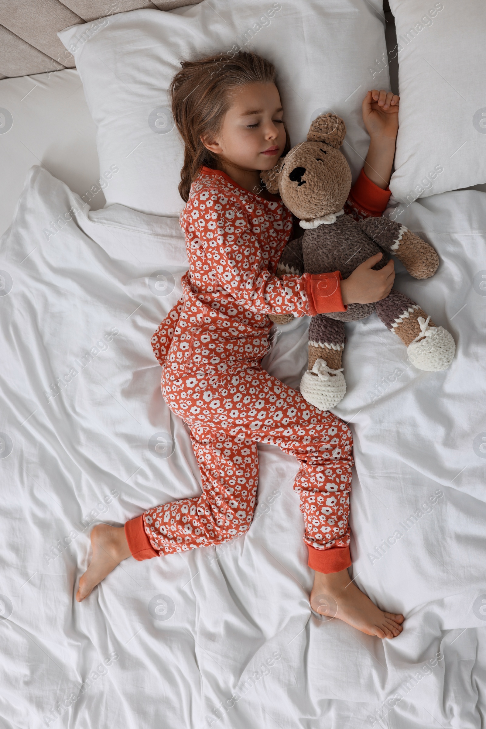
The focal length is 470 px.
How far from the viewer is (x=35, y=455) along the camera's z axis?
1178 millimetres

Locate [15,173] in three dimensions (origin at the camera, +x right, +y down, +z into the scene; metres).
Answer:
(-0.69, -0.58, 1.43)

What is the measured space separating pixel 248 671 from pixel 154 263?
0.97 m

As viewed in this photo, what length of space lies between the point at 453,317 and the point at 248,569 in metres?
0.71

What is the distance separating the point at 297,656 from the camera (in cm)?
97

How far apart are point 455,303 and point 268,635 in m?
0.81

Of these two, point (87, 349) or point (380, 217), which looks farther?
point (87, 349)

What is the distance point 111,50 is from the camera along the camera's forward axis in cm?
121

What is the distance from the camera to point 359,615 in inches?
38.4

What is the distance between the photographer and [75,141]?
140 cm

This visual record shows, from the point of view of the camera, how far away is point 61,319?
1246 millimetres

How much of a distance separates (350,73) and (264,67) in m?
0.20

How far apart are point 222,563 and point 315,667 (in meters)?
0.28

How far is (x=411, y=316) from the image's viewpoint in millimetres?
969

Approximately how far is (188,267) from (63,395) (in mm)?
457

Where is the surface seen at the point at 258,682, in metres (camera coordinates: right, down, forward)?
(0.03, 0.65, 0.97)

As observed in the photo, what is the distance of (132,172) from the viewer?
47.5 inches

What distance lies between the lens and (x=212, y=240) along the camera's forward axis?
3.37ft

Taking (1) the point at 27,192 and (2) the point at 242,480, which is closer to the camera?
(2) the point at 242,480

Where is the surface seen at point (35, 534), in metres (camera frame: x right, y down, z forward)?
(-0.50, 0.41, 1.13)
